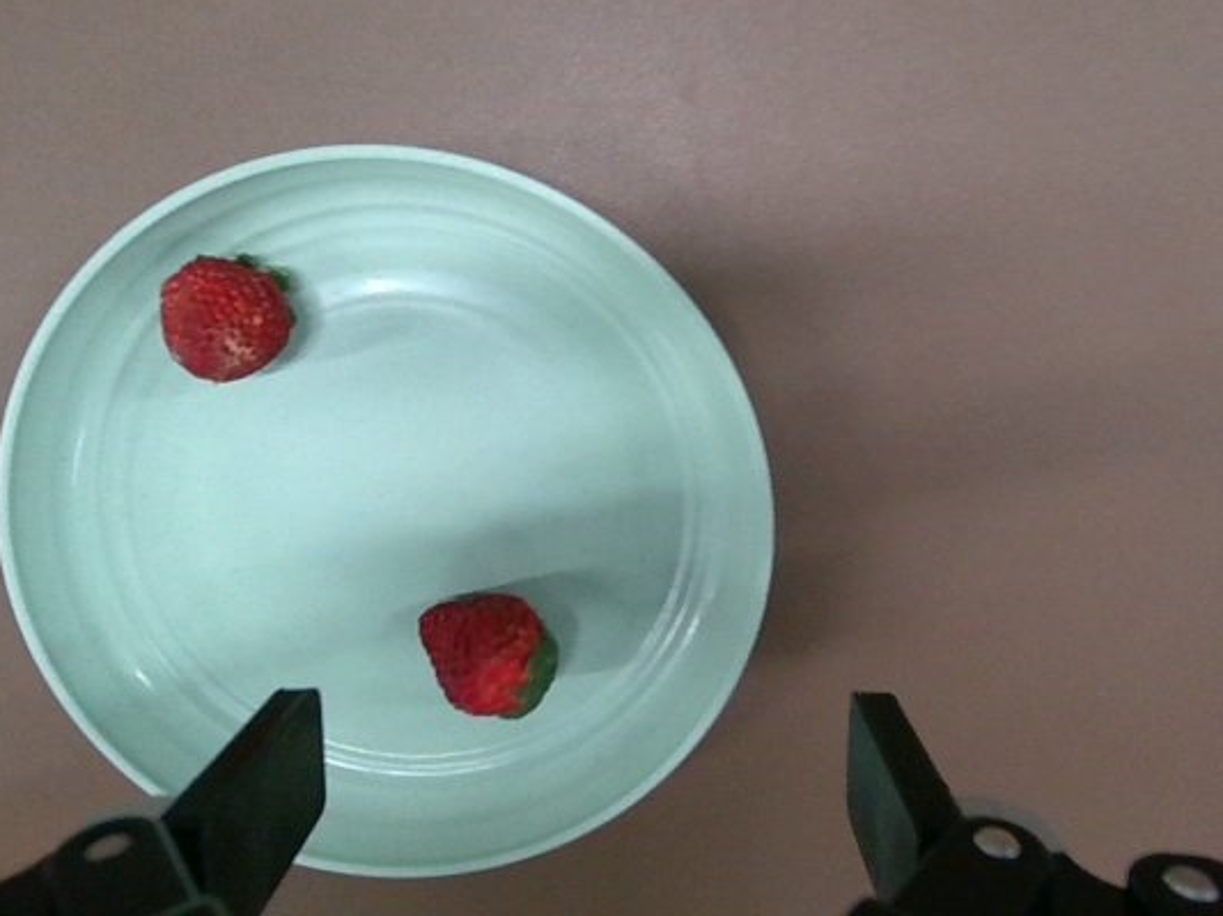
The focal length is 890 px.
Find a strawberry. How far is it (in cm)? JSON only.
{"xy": [492, 653], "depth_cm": 23.2}
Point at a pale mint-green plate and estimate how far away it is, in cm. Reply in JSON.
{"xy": [503, 405], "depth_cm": 23.8}
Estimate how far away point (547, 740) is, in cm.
25.3
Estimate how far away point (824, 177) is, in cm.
23.9
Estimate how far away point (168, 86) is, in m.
0.23
